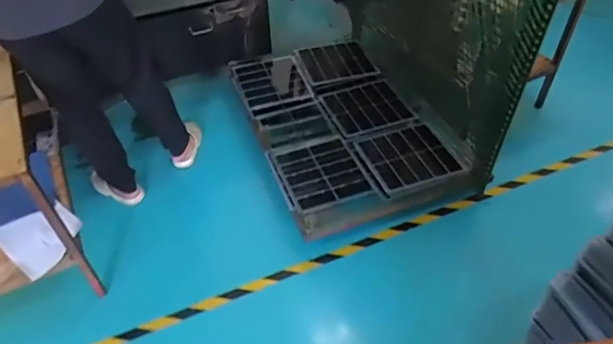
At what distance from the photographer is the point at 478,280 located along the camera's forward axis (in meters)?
1.86

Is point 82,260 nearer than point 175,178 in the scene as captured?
Yes

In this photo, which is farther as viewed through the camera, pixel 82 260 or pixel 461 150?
pixel 461 150

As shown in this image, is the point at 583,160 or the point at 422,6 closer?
the point at 422,6

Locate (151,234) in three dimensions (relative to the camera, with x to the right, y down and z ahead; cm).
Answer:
(-59.9, 24.4, 183.9)

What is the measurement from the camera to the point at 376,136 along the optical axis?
1.78 metres

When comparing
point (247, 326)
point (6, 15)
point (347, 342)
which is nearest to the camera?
point (6, 15)

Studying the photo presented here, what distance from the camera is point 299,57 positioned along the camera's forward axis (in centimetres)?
214.2

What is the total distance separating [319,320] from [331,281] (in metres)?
0.15

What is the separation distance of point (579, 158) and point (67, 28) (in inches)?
75.22

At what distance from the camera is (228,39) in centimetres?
223.2

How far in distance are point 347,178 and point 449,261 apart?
530 millimetres

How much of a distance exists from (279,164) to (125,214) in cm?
61.9

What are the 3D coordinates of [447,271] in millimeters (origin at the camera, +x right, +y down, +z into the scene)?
(540, 379, 1815)

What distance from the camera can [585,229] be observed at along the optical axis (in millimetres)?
1830

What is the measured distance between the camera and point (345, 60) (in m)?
2.18

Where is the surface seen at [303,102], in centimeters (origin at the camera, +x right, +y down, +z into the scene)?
(-1.3, -28.2, 192.8)

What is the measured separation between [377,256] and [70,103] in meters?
1.19

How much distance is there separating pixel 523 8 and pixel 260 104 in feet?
3.38

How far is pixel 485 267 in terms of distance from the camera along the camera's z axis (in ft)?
6.06

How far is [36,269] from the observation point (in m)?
1.37

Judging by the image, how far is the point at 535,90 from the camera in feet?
6.88

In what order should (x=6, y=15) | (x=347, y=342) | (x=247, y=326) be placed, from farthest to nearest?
(x=347, y=342), (x=247, y=326), (x=6, y=15)
